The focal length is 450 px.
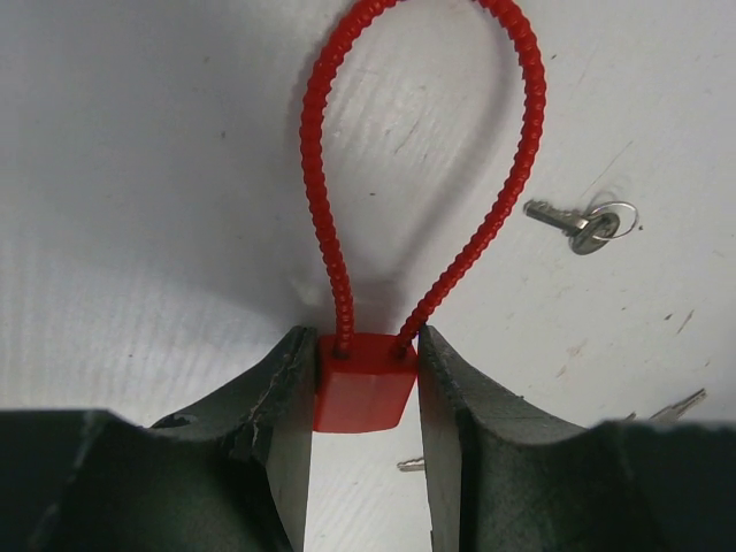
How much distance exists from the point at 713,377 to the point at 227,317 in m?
0.291

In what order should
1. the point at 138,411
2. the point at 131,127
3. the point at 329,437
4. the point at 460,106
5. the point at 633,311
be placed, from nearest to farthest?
the point at 131,127 < the point at 460,106 < the point at 138,411 < the point at 329,437 < the point at 633,311

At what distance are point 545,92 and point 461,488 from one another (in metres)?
0.112

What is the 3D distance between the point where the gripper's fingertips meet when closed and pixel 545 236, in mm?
73

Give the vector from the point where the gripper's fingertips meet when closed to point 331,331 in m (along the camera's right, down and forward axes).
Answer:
(-0.013, -0.001, 0.004)

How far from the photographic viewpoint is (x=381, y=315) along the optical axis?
0.515ft

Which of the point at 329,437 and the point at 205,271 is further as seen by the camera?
the point at 329,437

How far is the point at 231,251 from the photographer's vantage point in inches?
4.95

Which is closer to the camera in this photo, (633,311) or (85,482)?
(85,482)

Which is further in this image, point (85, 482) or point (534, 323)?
point (534, 323)

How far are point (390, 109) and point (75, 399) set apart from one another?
0.126 m

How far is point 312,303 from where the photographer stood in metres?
0.144

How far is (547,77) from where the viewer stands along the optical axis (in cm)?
12.8

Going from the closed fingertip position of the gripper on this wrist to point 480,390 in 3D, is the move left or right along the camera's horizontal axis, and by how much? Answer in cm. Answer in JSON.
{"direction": "right", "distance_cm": 2.2}

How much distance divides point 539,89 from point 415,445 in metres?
0.157

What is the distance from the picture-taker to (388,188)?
13.1cm

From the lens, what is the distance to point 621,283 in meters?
0.191

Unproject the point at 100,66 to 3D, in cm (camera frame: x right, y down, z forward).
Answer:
(-5.6, -4.5, 9.3)

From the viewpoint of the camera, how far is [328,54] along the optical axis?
104 millimetres

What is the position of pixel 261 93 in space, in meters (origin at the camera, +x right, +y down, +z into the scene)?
(-0.025, -0.044, 0.106)

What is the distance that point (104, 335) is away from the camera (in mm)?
127

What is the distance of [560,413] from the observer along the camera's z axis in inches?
9.25

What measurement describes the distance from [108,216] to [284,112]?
0.050 m

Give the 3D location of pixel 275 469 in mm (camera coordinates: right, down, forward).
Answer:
(-17, 34, 81)

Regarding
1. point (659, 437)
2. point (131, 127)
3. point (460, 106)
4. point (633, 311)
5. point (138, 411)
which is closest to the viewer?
point (659, 437)

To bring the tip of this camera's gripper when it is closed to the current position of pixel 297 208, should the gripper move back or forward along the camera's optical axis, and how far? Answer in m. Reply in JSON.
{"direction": "back", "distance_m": 0.024}

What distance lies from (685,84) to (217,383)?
0.598 feet
